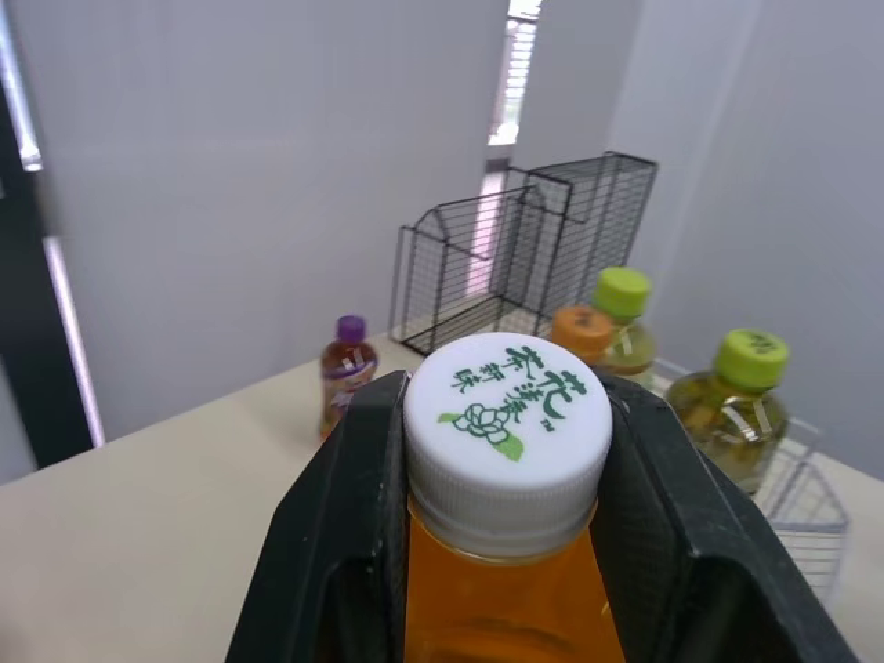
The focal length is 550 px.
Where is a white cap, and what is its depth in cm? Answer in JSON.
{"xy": [507, 415], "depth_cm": 7.9}
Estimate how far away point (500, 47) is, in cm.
97.8
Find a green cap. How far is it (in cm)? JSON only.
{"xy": [753, 355], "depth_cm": 27.0}
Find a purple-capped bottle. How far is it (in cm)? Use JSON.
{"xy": [348, 358], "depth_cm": 54.9}
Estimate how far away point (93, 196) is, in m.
0.618
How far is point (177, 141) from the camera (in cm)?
65.5
